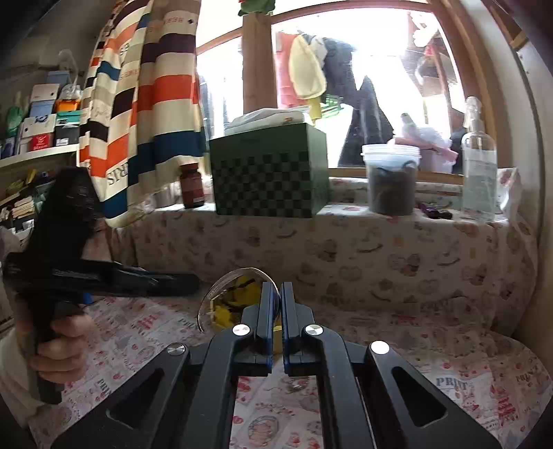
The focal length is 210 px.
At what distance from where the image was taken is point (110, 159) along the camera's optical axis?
1.417 feet

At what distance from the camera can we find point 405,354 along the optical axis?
18.9 centimetres

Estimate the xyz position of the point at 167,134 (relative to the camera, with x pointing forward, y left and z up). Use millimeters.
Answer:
(377, 234, 212)

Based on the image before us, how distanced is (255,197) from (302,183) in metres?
0.079

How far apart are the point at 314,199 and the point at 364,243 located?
0.320 ft

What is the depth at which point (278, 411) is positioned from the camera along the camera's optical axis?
0.485 ft

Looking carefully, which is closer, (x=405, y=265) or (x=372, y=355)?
(x=372, y=355)

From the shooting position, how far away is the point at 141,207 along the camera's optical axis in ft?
1.510

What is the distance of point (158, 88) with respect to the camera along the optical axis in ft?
1.094

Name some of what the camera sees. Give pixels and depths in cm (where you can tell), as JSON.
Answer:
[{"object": "green checkered box", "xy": [270, 176], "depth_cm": 29.8}, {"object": "spray bottle", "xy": [479, 162]}, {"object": "brown bottle", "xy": [192, 185], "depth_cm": 44.5}, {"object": "thin silver bangle", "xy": [221, 294]}, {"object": "plastic tub", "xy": [391, 180], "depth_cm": 26.9}]

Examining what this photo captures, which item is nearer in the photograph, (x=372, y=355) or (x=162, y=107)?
(x=372, y=355)

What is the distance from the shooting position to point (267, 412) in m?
0.147

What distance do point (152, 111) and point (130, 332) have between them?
440 mm

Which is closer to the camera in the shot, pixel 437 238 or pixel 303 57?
pixel 437 238

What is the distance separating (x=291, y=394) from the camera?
0.167 meters

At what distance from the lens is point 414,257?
0.262 m

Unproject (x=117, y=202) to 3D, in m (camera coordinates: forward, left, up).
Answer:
(0.495, 0.471, 0.090)

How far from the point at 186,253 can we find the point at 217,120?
0.526 metres
